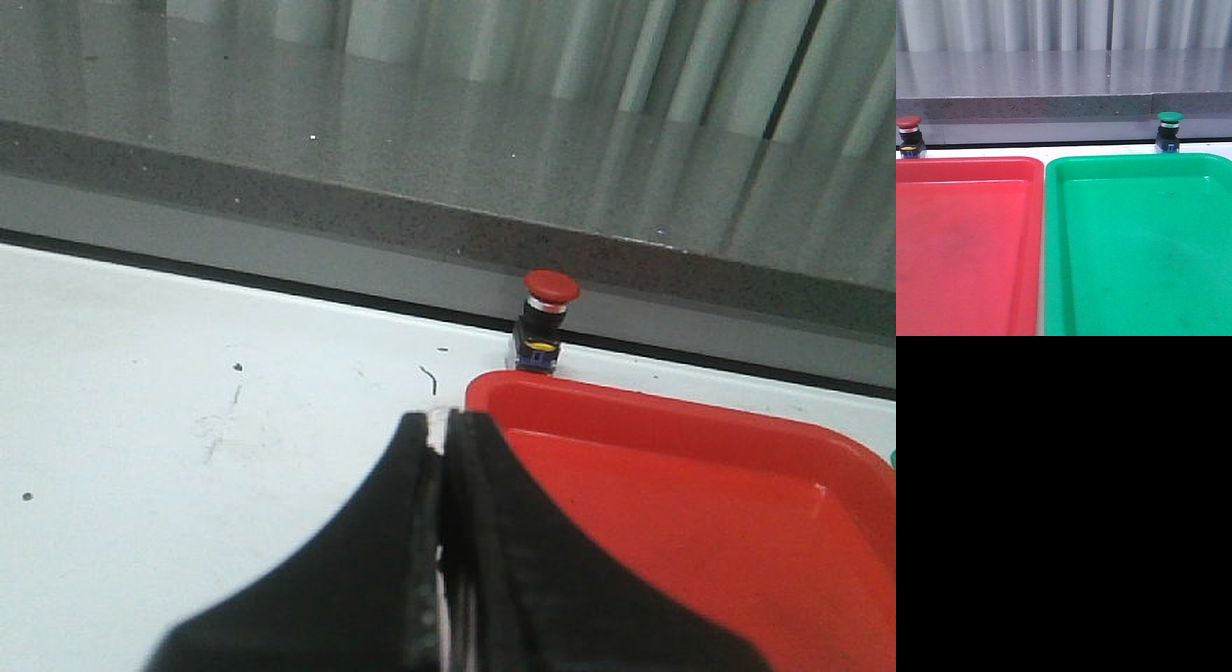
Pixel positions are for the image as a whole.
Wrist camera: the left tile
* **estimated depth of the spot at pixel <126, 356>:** 0.429 m
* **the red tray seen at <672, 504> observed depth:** 0.399 m
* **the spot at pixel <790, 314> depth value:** 0.541 m
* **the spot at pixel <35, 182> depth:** 0.515 m
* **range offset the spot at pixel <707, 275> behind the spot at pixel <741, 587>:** 0.178 m
